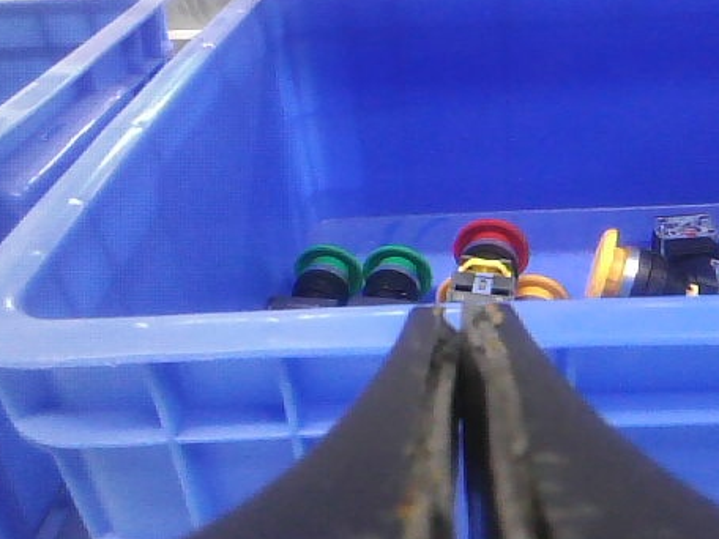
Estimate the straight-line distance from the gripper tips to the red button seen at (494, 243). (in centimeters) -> 25.4
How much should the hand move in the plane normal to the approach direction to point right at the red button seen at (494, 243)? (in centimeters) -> right by 2.2 and down by 8.4
